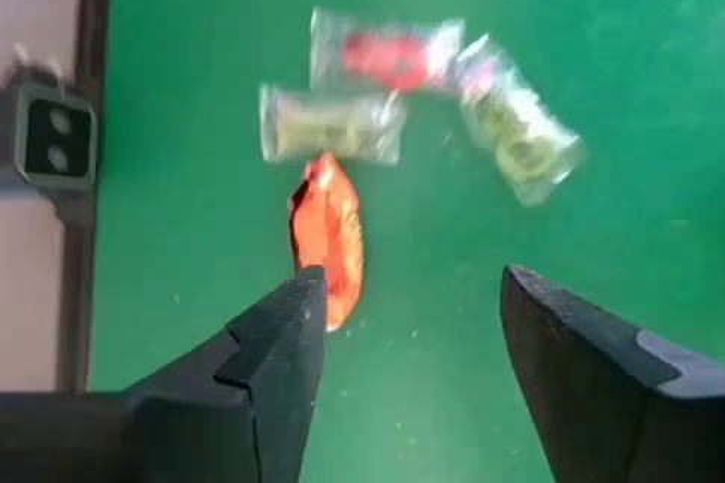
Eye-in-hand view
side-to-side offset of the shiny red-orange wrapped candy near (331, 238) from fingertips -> Left by 3.4 centimeters.
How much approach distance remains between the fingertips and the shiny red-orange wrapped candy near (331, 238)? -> 11.9 centimeters.
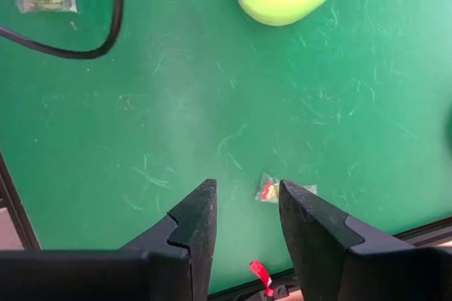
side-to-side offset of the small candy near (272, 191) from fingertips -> Right by 4.5 centimeters.
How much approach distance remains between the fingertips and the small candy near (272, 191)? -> 21.1 centimeters.
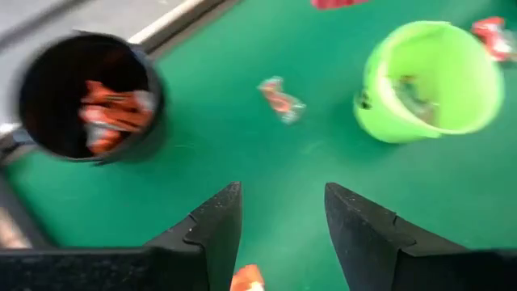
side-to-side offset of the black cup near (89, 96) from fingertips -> Left by 24.5 centimeters.
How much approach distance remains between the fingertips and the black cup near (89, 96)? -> 25.8 centimeters.
